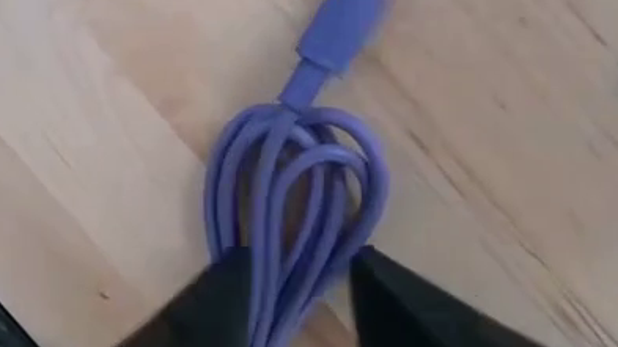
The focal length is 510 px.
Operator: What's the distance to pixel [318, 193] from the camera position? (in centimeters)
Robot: 9cm
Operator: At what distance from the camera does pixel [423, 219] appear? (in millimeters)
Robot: 80mm
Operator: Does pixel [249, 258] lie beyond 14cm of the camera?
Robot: no
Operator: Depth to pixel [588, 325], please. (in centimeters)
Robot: 8cm
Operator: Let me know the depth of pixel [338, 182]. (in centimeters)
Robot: 9cm
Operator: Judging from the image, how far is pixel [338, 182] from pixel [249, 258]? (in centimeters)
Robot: 2cm
